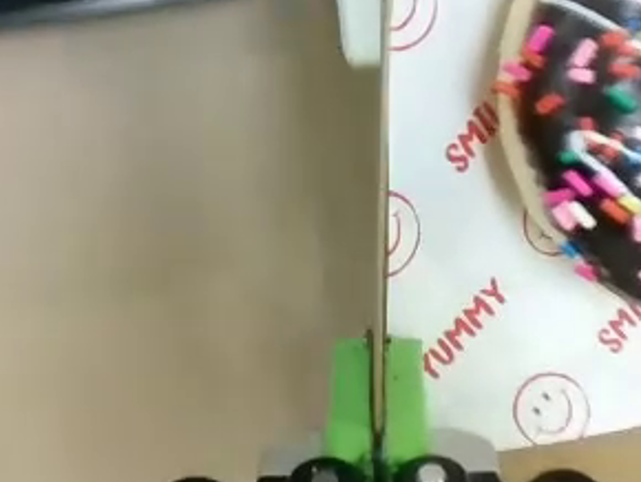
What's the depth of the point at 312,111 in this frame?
0.271 m, roughly.
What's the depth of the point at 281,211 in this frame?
0.276 m, roughly.
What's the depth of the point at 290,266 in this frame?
0.282 m, roughly.
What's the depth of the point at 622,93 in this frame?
0.132 m, roughly.
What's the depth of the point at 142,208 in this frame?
0.266 m, roughly.
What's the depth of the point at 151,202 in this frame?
0.267 m, roughly.
